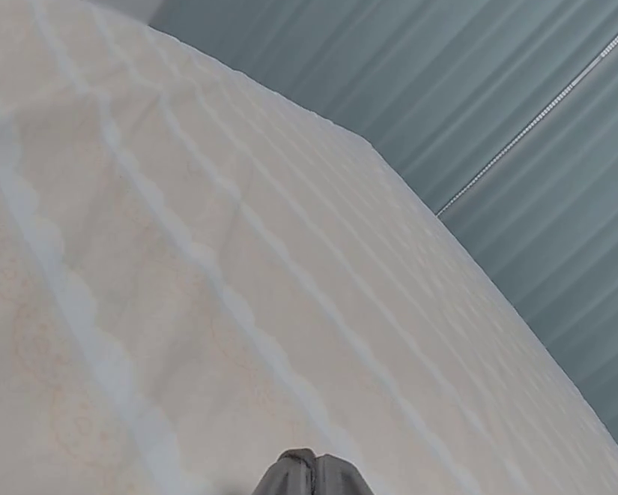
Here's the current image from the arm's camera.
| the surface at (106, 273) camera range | 0.141 meters |
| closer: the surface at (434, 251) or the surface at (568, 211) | The surface at (434, 251) |
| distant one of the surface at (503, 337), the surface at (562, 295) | The surface at (562, 295) |
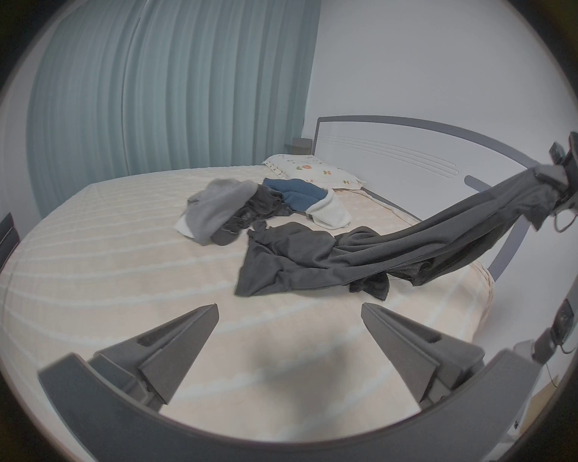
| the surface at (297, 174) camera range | 0.750 meters |
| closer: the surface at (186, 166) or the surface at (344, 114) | The surface at (344, 114) |
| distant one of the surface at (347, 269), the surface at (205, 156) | The surface at (205, 156) |
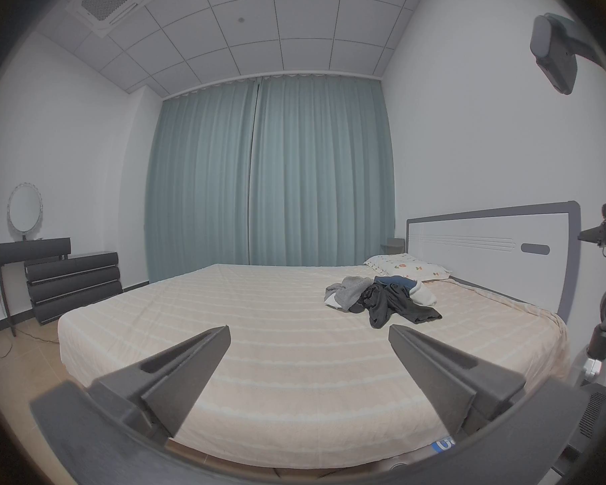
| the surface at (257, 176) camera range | 1.887 meters |
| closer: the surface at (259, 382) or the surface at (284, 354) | The surface at (259, 382) |
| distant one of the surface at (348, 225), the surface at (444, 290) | The surface at (348, 225) |
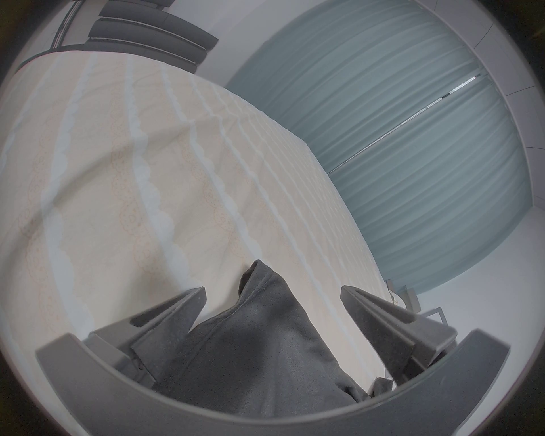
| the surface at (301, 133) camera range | 1.257 meters |
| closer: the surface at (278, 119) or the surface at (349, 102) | The surface at (349, 102) |
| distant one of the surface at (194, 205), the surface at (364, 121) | The surface at (364, 121) |
